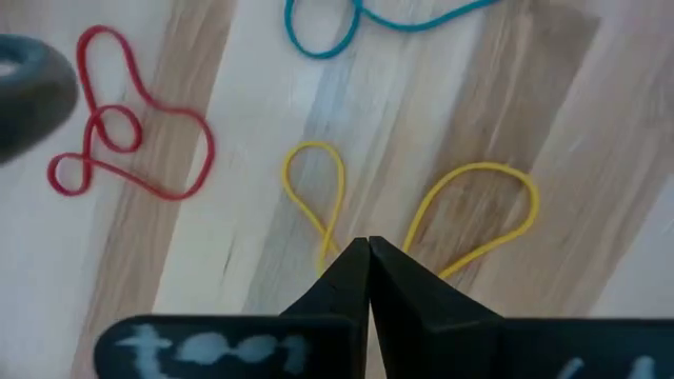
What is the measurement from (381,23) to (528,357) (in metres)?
0.123

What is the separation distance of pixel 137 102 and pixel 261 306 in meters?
0.108

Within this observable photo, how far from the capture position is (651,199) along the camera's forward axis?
121 mm

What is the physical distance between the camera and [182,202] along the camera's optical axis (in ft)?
0.508

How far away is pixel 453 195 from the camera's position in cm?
13.3

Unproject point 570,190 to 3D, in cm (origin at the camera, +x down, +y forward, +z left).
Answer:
(-0.1, 12.5, -8.6)

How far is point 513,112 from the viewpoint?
0.125 m

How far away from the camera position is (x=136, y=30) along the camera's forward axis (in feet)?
0.480

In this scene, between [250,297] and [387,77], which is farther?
[250,297]

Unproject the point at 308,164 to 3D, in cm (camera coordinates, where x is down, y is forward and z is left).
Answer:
(-1.2, 14.2, 1.3)

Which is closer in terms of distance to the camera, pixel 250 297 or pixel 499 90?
pixel 499 90

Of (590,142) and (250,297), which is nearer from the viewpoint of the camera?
(590,142)

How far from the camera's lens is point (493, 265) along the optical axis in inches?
5.29

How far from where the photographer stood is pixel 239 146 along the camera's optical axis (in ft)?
0.479

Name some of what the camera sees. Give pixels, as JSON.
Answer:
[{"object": "yellow band", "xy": [421, 226]}, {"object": "red band", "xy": [127, 142]}]

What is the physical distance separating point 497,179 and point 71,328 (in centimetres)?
22.2

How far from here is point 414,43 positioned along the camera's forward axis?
0.127m

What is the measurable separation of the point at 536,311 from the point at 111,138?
19.9cm
